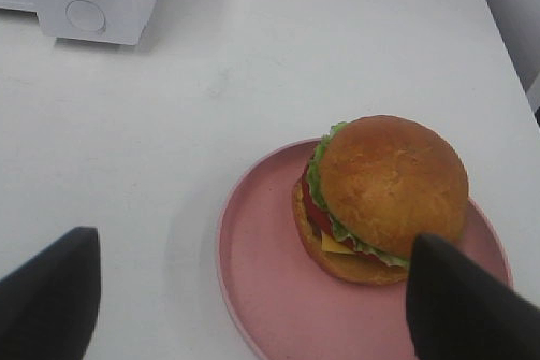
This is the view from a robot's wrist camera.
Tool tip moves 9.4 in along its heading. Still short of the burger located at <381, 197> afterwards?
No.
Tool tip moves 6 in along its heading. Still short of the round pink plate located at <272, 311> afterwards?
Yes.
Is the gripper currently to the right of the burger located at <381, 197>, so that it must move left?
No.
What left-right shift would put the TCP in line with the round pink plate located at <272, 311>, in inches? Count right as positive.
+0.4
